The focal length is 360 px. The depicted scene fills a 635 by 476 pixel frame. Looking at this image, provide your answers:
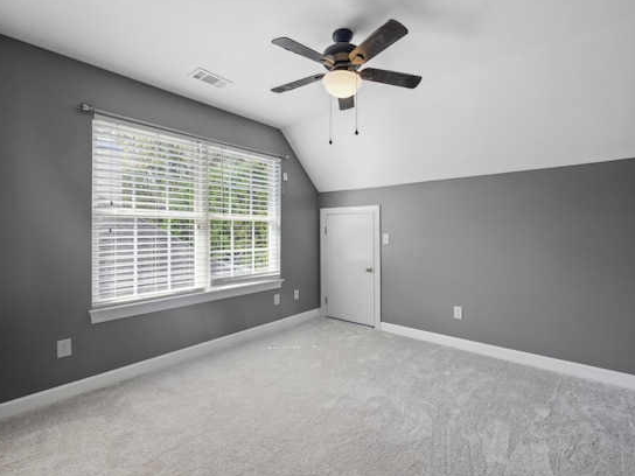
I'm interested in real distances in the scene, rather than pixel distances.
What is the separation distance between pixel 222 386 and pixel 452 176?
10.1 ft

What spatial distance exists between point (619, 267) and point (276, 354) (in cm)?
320

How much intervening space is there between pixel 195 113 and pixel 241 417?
2839 mm

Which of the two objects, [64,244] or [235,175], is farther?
[235,175]

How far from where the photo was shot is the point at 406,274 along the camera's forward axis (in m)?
4.29

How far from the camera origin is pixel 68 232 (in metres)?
2.87

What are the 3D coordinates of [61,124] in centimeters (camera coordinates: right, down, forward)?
(-198, -88, 284)

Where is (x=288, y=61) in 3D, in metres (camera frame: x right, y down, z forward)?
(-0.22, -1.40, 2.83)

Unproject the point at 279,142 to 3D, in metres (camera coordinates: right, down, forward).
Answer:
(-0.47, -1.20, 4.52)

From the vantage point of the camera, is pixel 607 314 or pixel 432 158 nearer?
pixel 607 314

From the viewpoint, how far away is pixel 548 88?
2.77 metres

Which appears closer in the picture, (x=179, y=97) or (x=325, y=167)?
(x=179, y=97)

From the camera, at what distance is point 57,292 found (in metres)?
2.82

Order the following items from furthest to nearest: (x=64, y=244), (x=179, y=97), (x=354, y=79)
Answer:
1. (x=179, y=97)
2. (x=64, y=244)
3. (x=354, y=79)

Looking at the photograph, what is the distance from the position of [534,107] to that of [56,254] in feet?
13.2

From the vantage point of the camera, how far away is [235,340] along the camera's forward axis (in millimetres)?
3999

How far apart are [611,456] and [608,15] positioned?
2.71 metres

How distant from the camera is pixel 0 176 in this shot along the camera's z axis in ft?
8.51

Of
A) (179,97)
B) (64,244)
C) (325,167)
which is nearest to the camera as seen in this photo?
(64,244)

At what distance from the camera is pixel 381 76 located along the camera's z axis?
2413mm

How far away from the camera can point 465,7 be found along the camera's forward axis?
2.17 metres

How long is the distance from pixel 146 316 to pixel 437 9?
332 cm

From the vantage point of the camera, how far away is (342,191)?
16.0ft
